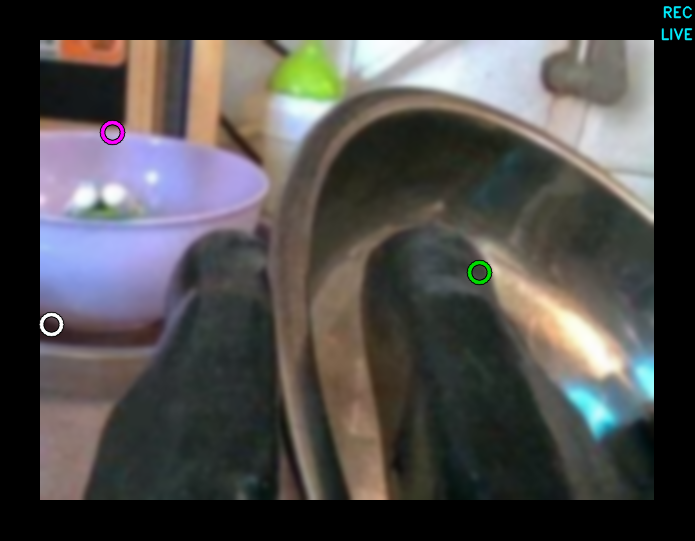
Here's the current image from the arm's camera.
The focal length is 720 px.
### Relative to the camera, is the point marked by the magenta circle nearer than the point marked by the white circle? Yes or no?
No

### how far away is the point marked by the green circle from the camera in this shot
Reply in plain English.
About 9.5 centimeters from the camera.

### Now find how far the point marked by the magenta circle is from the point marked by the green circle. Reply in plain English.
Around 30.7 centimeters, point to point.

